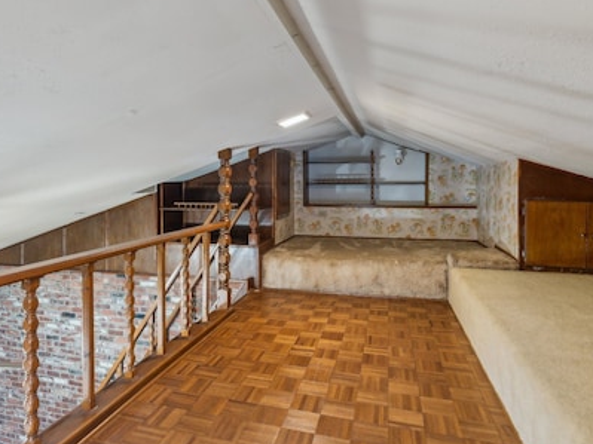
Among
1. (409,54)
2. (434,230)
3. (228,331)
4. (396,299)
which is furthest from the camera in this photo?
(434,230)

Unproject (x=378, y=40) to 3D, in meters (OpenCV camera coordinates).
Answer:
(0.33, -0.74, 1.64)

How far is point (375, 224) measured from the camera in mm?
6159

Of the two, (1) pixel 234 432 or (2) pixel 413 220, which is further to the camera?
(2) pixel 413 220

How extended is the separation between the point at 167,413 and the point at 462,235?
4950 millimetres

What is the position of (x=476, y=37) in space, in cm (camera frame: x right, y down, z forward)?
(58, -60, 132)

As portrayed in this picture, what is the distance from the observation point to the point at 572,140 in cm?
240

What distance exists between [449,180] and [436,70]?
14.5ft

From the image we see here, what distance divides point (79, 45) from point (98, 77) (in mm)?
294

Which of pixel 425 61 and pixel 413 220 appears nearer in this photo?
pixel 425 61

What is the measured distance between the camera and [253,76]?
6.89 feet

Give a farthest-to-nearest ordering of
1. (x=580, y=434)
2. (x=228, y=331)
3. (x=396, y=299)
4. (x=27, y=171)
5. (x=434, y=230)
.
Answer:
(x=434, y=230) > (x=396, y=299) > (x=228, y=331) > (x=27, y=171) > (x=580, y=434)

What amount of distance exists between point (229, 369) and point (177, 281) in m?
2.62

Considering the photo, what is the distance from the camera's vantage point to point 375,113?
362 cm

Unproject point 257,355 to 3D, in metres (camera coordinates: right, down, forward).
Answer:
(-0.27, 0.86, 2.77)

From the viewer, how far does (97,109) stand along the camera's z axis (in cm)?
181

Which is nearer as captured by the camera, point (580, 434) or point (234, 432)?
point (580, 434)

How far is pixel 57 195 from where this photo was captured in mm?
3283

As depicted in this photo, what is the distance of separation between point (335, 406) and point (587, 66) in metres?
1.81

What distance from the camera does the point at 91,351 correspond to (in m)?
1.93

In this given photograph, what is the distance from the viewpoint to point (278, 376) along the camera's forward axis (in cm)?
249

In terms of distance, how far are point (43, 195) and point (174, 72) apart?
2.08 m

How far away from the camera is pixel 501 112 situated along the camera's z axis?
2.21 m
